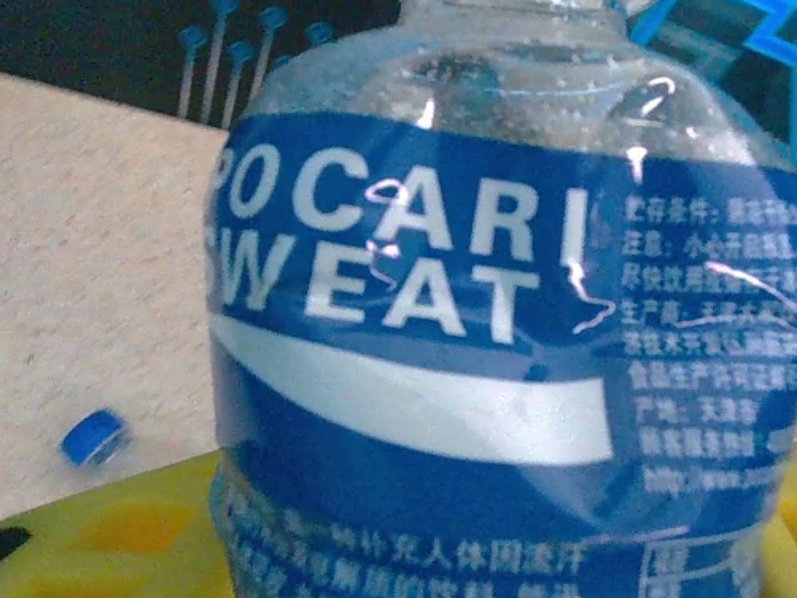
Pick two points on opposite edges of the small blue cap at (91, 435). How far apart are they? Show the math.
True size ≈ 2.5 cm
Edges: (78, 422), (112, 456)
Apparent size = √((112 − 78)² + (456 − 422)²) = 48 px
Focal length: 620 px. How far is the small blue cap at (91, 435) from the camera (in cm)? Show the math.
Depth = focal length × true size ÷ apparent size = 620 × 2.5 ÷ 48 = 32.3 cm
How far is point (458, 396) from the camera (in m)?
0.049
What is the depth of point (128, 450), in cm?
35.9
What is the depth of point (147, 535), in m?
0.068
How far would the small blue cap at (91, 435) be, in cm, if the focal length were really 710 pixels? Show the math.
Depth = focal length × true size ÷ apparent size = 710 × 2.5 ÷ 48 = 37.0 cm
